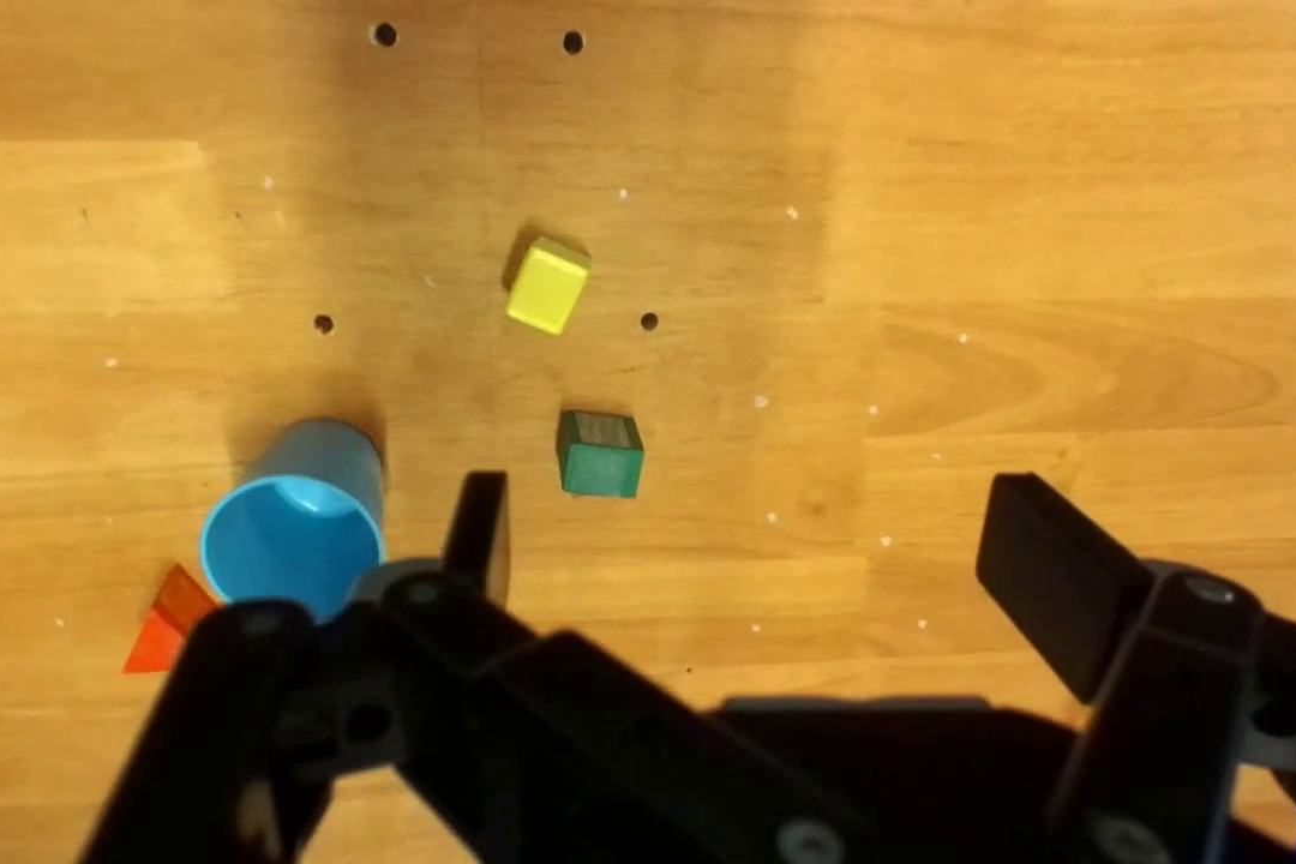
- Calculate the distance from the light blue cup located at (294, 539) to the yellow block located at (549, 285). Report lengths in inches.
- 6.9in
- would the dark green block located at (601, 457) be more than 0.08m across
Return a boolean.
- false
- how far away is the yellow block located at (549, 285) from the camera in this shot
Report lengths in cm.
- 37.1cm
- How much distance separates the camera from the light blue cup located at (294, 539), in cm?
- 42.1cm
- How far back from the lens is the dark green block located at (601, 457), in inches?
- 16.1in
